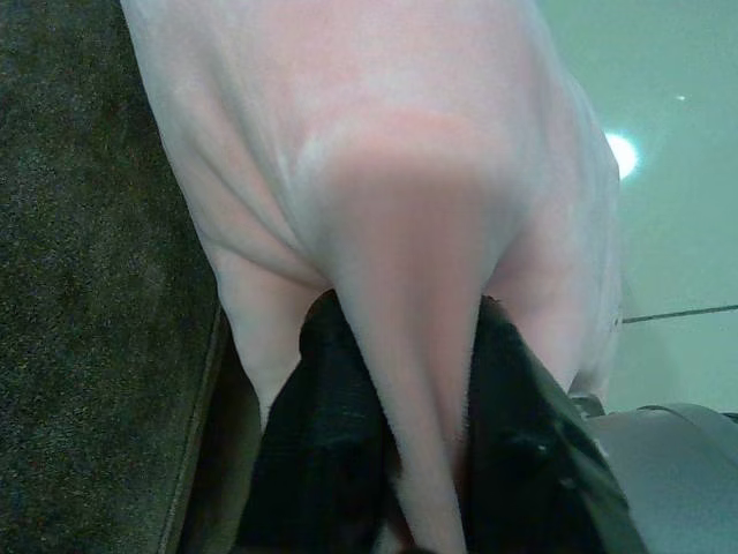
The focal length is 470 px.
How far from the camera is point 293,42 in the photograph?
3.05 inches

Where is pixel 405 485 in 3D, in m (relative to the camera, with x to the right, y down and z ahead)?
(0.005, 0.028, 0.063)

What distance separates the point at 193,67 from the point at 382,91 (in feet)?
0.156

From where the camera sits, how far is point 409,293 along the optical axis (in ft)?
0.207

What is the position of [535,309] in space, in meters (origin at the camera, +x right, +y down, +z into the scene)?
(0.039, 0.007, 0.112)

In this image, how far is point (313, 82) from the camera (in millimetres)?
74

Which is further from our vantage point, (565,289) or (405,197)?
(565,289)

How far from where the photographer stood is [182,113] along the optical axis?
10.1 centimetres

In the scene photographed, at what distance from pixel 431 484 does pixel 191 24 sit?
9.3 cm

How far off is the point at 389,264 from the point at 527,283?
0.057m

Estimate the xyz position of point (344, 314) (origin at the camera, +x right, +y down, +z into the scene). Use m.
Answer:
(-0.004, 0.005, 0.067)

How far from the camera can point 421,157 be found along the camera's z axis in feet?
0.206

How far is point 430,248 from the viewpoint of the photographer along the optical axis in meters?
0.063

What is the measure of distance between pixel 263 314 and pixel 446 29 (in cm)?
7.4

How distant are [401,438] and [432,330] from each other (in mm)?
15

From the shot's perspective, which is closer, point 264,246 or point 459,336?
point 459,336

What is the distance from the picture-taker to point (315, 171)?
0.067m

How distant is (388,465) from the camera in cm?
6.4

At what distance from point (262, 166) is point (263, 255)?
0.025 meters

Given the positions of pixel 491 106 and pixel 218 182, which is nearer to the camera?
pixel 491 106

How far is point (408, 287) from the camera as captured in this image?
0.206 ft
